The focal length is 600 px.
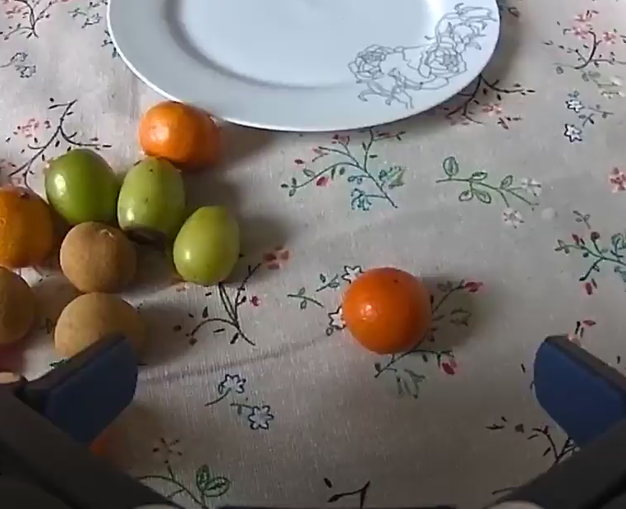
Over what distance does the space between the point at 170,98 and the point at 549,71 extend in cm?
18.8

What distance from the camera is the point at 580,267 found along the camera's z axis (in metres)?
0.231

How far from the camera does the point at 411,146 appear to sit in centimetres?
26.2

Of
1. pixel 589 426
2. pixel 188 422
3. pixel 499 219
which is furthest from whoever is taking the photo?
pixel 499 219

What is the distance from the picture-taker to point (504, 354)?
0.702ft

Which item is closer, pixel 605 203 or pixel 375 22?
pixel 605 203

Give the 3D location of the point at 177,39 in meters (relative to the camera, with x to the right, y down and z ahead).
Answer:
(-0.068, -0.104, 0.282)

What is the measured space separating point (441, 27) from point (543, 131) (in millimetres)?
78

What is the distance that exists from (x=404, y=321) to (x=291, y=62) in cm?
14.5

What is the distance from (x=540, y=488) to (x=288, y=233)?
184mm

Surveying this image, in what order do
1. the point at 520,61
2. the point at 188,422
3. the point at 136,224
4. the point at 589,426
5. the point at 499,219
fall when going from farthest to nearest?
the point at 520,61, the point at 499,219, the point at 136,224, the point at 188,422, the point at 589,426

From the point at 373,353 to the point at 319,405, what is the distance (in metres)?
0.027

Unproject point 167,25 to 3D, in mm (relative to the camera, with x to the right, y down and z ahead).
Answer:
(-74, -114, 287)

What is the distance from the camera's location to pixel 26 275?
0.227m

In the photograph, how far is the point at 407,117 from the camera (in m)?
0.271

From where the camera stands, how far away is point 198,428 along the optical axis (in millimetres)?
198

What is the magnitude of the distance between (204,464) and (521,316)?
126 mm

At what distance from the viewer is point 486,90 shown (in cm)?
28.3

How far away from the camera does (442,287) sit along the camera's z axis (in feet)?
0.751

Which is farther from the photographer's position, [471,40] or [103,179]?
[471,40]

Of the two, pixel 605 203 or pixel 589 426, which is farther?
pixel 605 203

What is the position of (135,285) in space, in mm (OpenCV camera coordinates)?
(-67, 13, 226)

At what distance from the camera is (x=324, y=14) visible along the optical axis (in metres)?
0.301
